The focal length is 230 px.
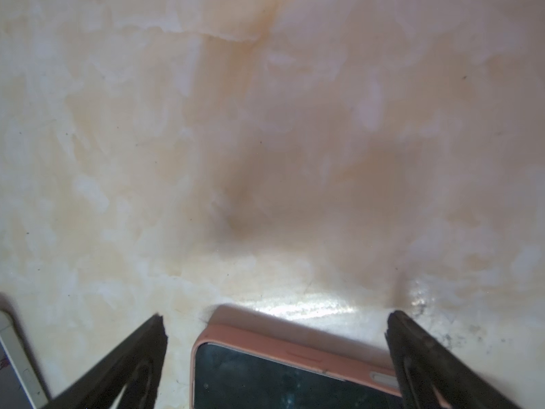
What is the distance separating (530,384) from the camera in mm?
98

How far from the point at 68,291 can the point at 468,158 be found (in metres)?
0.23

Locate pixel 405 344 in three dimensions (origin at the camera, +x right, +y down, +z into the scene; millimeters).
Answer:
(48, 47, 84)

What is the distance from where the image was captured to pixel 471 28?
0.08 meters

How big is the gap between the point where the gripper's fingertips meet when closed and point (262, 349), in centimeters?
2.8

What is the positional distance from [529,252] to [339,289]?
0.244 ft

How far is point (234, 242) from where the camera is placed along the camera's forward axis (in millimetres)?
118

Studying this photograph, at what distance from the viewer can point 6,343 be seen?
0.17m

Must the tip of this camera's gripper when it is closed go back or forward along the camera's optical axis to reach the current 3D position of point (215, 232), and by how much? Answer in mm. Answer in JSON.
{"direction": "forward", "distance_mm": 23}

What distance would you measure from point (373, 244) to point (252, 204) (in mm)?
58

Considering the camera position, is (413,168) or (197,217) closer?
(413,168)

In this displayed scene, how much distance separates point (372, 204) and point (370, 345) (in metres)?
0.06

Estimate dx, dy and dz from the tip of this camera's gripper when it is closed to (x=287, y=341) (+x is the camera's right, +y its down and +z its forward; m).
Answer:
(0.008, 0.020, 0.026)

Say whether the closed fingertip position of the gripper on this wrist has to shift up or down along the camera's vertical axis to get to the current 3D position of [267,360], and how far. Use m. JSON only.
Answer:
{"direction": "down", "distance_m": 0.024}

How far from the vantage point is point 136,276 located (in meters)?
0.14

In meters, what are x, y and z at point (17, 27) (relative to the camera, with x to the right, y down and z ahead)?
(-0.139, -0.090, 0.122)

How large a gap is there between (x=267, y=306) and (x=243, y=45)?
117mm

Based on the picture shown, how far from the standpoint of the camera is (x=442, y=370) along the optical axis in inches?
2.60

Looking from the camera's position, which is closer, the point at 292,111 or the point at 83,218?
the point at 292,111

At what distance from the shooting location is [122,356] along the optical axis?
7.4 cm

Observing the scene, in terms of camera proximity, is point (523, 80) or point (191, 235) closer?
point (523, 80)

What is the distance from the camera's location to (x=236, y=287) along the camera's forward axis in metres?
0.12

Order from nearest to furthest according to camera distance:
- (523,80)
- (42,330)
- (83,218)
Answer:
(523,80) < (83,218) < (42,330)

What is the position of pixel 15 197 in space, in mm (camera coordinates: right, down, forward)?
(-163, -4, 148)

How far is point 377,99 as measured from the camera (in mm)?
90

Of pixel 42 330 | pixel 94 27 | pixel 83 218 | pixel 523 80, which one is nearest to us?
pixel 523 80
